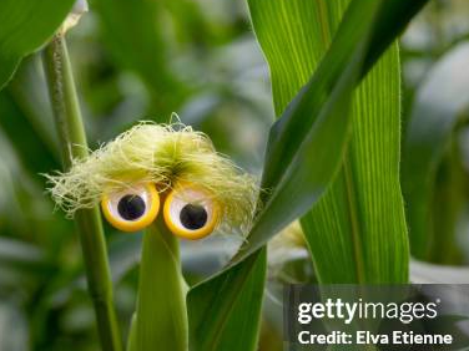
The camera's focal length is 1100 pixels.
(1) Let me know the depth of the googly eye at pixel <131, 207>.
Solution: 43.3 cm
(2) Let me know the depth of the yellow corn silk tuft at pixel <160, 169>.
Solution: 43.5 cm
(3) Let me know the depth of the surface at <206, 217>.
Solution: 43.8 cm
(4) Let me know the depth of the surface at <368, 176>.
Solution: 46.8 cm
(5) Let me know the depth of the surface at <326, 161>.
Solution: 37.3 cm
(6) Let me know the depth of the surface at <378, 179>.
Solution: 46.5 cm
